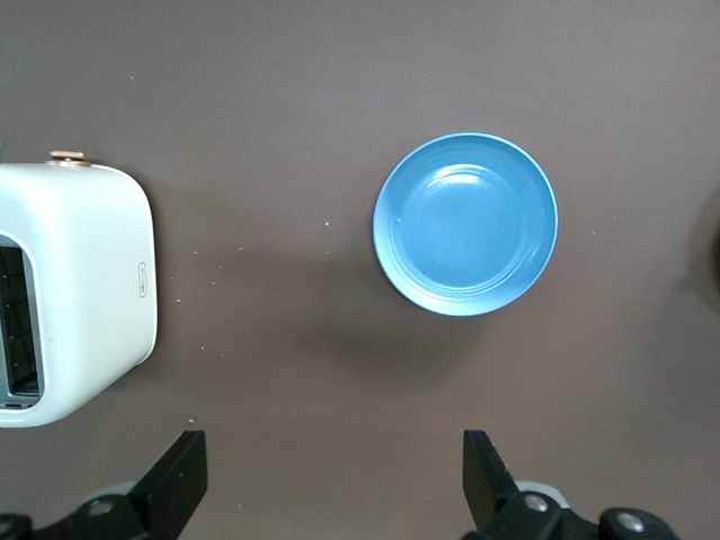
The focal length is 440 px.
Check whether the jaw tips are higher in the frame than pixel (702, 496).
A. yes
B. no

A

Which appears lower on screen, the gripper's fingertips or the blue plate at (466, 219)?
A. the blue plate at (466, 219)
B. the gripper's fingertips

B

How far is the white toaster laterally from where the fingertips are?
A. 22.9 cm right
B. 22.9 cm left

B

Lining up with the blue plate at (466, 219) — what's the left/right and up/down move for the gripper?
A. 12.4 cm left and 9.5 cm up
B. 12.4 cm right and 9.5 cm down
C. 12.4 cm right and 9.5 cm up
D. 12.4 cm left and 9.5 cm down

C

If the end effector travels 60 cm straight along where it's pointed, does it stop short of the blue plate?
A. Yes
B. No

B

